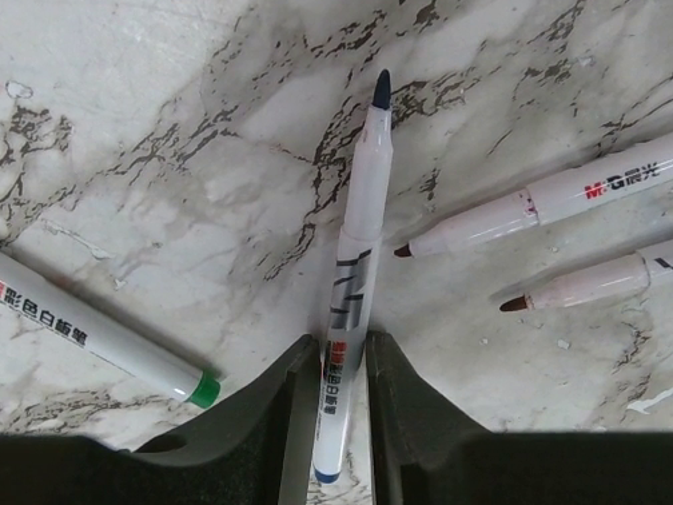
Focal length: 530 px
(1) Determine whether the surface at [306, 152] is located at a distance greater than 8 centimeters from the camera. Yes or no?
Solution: Yes
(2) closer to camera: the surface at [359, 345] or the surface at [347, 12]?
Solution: surface at [347, 12]
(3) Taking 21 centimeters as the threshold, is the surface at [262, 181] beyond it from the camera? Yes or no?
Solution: No
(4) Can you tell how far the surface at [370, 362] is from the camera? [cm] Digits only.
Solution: 12.3
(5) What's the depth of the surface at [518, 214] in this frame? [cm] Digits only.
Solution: 11.4
